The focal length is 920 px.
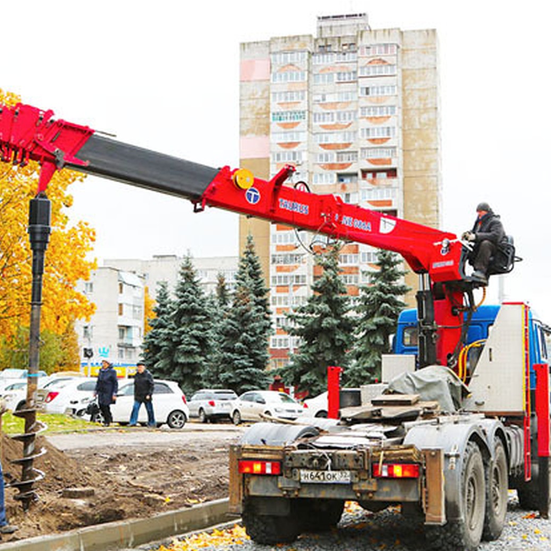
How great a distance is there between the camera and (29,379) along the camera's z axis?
363 inches

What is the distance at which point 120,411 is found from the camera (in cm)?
2864

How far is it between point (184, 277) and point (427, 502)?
44136 millimetres

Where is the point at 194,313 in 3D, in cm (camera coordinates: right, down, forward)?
(-445, 207, 5044)

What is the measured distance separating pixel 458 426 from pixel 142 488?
4.32m

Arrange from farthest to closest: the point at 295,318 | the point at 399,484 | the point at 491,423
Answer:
the point at 295,318
the point at 491,423
the point at 399,484

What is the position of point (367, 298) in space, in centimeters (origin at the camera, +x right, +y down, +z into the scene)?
(464, 114, 4618)

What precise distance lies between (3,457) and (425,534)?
4824 mm

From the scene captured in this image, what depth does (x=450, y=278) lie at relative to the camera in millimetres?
11935

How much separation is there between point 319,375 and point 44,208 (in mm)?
38775

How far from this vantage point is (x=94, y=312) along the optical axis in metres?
32.2

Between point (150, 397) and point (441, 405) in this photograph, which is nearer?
point (441, 405)

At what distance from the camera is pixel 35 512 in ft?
29.8

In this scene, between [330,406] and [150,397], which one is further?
[150,397]

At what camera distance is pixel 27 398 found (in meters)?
9.13

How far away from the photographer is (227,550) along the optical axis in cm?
910

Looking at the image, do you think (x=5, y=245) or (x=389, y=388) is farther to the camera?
(x=5, y=245)

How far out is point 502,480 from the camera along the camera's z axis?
32.4ft

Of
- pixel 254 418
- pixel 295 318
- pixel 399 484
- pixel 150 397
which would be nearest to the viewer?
pixel 399 484

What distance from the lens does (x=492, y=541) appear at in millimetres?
9553

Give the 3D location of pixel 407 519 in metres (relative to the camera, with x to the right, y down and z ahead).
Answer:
(1.29, 2.37, 8.88)

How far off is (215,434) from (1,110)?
53.7 ft

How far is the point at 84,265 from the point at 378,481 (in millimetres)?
23964
